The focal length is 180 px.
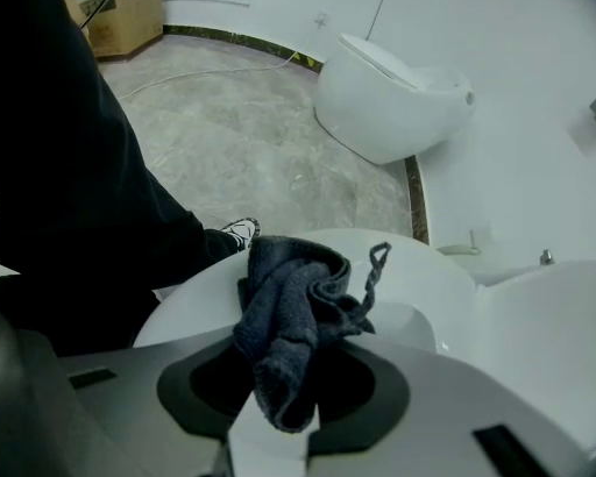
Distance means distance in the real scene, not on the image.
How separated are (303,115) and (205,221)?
2.490 feet

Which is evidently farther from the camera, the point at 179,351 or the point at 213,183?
the point at 213,183

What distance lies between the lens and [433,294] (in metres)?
0.21

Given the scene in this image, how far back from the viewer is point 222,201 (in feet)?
1.83

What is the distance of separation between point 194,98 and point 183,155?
38.3 cm

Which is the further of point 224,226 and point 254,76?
point 254,76

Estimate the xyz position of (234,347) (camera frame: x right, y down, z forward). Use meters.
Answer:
(-0.029, 0.051, 0.070)

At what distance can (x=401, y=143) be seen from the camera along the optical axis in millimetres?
703

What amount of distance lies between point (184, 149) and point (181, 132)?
105mm

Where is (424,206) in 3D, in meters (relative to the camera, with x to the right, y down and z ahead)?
(0.692, -0.174, 0.853)

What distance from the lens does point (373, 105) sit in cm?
60.0

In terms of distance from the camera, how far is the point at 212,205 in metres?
0.54

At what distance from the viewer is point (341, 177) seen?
2.588 feet

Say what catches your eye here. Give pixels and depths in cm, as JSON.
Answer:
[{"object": "dark blue-grey cloth", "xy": [291, 313], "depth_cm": 8.0}]

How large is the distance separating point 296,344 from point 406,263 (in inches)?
7.55

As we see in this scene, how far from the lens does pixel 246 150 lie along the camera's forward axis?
0.65 m

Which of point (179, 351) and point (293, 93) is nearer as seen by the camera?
point (179, 351)

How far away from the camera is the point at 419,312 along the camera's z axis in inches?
8.52
